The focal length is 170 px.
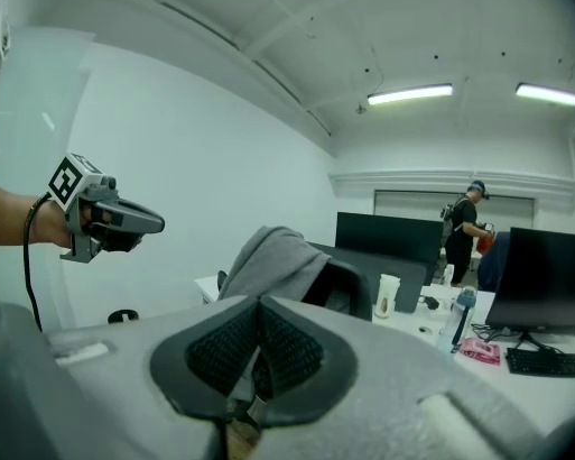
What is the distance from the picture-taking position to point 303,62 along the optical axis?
6.724 feet

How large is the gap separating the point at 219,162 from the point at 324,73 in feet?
8.334

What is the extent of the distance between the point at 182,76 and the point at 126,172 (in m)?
1.169

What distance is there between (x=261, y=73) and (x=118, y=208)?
3.119 metres

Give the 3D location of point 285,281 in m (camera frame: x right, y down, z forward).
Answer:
(-0.002, 0.078, 0.257)

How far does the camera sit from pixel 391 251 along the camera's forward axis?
3.142 feet

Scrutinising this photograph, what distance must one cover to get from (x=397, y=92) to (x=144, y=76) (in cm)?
312.2

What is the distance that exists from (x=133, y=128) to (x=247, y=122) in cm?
134.8

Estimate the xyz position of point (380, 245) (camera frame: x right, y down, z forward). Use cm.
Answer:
(56.6, 9.9, 99.4)

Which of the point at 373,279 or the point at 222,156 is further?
the point at 222,156

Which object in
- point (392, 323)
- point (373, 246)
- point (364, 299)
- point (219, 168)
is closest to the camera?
point (364, 299)

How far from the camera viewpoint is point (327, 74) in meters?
2.269

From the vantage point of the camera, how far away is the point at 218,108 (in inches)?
59.17

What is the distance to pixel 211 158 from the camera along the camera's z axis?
60.60 inches

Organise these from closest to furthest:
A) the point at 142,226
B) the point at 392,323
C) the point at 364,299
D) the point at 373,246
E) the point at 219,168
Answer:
the point at 142,226 < the point at 364,299 < the point at 392,323 < the point at 373,246 < the point at 219,168

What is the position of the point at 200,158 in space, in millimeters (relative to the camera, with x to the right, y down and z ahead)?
(-864, -708, 1442)

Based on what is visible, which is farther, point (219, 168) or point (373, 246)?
point (219, 168)

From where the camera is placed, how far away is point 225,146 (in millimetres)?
1656

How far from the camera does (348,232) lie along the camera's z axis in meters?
1.101

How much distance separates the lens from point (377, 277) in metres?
0.890

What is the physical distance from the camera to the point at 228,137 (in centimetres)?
166.3

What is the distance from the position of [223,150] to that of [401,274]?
188.8 centimetres

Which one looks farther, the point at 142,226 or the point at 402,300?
the point at 402,300
